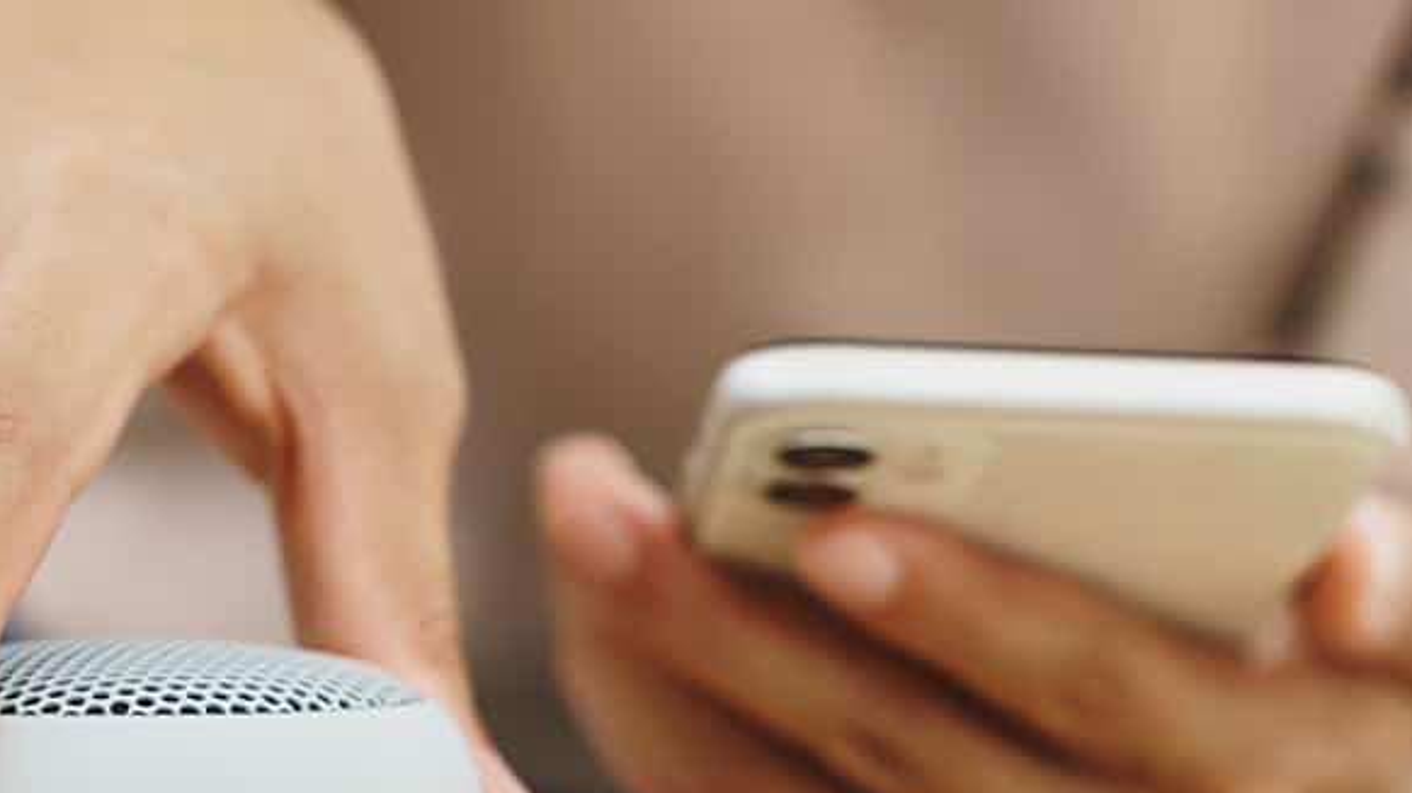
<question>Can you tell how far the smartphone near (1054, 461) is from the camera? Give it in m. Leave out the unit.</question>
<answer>0.540</answer>
